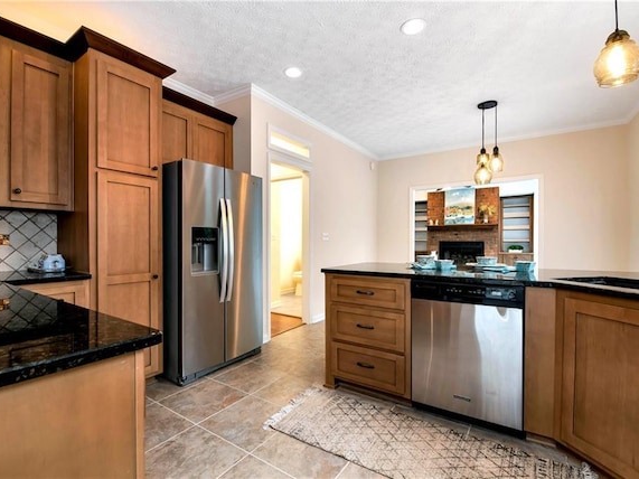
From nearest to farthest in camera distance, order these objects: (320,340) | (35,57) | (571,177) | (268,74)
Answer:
(35,57) → (268,74) → (320,340) → (571,177)

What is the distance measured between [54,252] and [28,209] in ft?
1.25

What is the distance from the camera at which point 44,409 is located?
1.96 ft

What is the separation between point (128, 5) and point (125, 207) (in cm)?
140

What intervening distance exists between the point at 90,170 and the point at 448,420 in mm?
2887

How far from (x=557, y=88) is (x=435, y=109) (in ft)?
4.00

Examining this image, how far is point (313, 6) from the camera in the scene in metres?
2.21

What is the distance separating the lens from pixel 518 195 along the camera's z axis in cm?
935

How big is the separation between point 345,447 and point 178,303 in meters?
1.59

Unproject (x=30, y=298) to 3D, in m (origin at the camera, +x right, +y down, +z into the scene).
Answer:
(-1.12, 0.23, 1.18)

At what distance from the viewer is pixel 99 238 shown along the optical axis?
2.12m

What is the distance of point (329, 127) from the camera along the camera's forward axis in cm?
459

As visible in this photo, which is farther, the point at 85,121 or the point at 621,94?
the point at 621,94

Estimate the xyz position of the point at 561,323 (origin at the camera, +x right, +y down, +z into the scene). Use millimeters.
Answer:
(1312, 460, 1782)

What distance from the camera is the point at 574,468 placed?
5.47 feet

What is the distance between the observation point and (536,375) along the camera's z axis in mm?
1839

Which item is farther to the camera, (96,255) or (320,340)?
(320,340)

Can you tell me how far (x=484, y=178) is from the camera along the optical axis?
344cm

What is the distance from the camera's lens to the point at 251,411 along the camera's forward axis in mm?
2136

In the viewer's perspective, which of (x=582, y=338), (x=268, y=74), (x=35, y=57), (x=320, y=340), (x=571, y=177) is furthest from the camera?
(x=571, y=177)

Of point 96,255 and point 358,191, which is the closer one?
point 96,255

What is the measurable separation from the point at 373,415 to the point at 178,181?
2.23 meters

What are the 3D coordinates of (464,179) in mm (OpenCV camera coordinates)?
(2457, -1017, 5490)
